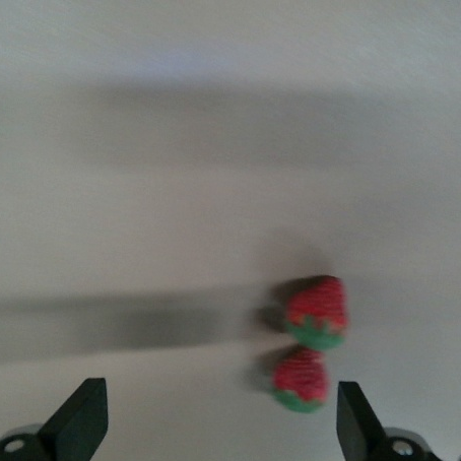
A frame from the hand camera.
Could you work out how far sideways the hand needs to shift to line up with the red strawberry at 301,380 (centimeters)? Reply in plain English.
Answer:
Measured sideways from the fingers, the position of the red strawberry at 301,380 is 3.6 cm to the right.
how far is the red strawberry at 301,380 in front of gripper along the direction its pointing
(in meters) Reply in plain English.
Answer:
Counting only the direction the gripper points, the red strawberry at 301,380 is ahead of the jaw tips by 0.038 m.
